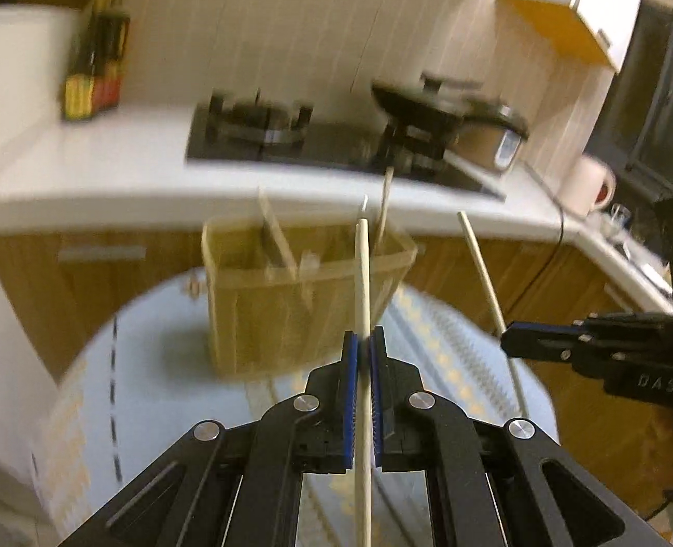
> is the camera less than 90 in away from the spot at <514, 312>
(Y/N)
Y.
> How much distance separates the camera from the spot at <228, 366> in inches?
11.5 in from the camera.
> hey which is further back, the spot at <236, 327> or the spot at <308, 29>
The spot at <308, 29> is more distant.
